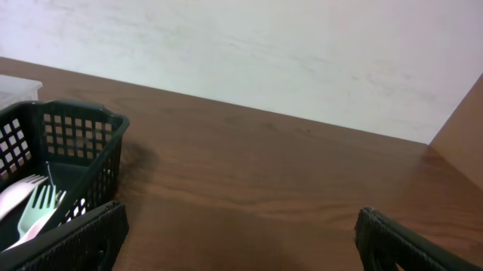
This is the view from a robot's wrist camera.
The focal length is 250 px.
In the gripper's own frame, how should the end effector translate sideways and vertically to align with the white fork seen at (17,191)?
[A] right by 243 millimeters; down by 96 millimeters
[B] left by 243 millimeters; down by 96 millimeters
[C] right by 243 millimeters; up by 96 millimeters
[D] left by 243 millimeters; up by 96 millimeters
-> [B]
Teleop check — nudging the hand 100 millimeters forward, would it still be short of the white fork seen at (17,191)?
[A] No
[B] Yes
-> [B]
